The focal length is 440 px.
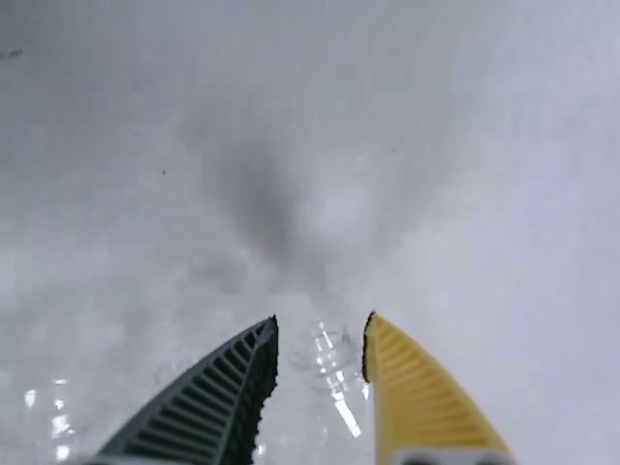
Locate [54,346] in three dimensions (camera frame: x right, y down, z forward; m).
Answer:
(-0.076, 0.037, 0.137)

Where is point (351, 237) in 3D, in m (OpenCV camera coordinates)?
(0.014, 0.003, 0.123)

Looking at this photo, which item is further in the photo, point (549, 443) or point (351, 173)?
point (549, 443)

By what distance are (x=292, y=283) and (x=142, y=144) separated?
0.181 ft

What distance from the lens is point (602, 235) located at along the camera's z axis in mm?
125

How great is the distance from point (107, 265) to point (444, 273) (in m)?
0.10

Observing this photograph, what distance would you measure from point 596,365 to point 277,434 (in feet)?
0.36

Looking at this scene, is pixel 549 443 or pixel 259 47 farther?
pixel 549 443

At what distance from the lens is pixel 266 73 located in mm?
104

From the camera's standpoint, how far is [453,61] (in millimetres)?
105

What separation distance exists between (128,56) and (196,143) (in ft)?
0.08

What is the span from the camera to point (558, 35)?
0.342ft

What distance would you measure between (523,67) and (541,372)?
99 millimetres

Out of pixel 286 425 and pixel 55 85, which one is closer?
pixel 55 85

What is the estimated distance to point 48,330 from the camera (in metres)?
0.13

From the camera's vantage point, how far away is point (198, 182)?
115 millimetres

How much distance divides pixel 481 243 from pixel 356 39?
0.215ft

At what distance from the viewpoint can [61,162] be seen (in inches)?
4.45

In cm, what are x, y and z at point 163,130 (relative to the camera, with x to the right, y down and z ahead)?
(-3.4, -2.4, 10.9)

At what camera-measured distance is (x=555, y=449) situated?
162 millimetres

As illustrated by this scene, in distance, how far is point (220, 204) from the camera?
0.12 metres
